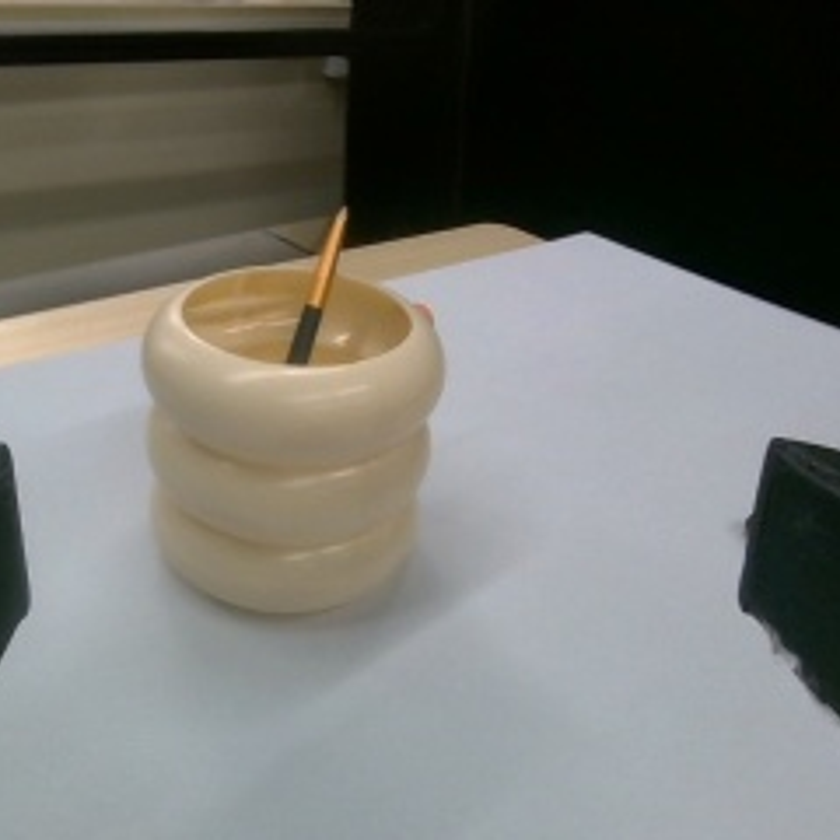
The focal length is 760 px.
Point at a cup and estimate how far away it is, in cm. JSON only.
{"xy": [288, 446], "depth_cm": 22.7}
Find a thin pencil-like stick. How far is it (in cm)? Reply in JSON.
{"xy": [306, 334], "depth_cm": 27.8}
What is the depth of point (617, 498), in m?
0.344
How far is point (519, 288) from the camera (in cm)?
54.6
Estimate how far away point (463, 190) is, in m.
1.530
